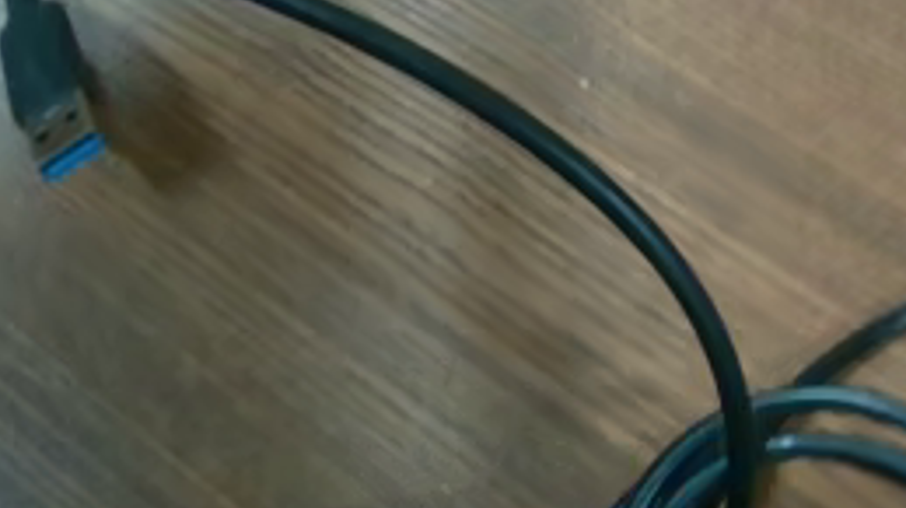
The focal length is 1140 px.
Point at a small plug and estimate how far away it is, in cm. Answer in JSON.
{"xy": [43, 57], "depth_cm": 19.8}
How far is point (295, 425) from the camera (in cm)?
18.9
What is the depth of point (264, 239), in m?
0.20
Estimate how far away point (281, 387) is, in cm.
19.1
